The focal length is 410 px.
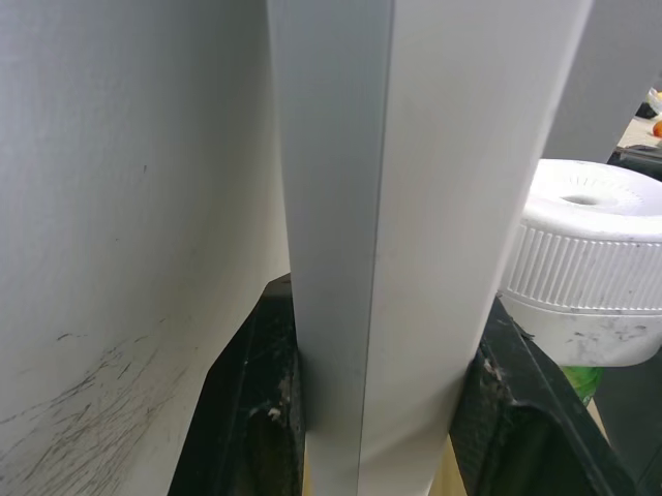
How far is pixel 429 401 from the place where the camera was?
0.067 meters

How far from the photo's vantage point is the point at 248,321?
0.232ft

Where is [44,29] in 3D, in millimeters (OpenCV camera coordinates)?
(-38, -29, 56)

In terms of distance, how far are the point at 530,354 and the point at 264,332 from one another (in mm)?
42

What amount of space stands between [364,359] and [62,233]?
0.053 m

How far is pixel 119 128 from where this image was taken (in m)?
0.072

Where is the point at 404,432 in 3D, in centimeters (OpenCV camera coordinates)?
(1.4, 3.3, 7.1)

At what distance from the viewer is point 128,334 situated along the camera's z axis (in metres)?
0.086

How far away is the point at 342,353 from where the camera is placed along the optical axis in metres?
0.062

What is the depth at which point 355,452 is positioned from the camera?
75mm

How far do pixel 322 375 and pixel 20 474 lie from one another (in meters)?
0.060

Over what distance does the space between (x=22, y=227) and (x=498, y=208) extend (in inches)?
2.67

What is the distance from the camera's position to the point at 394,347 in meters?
0.060

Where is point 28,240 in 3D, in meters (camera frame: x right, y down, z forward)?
(-0.046, 0.000, 0.063)

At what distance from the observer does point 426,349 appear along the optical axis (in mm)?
61

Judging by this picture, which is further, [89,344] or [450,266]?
[89,344]

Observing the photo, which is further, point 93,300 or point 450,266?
point 93,300

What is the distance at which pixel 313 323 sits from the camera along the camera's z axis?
62 mm
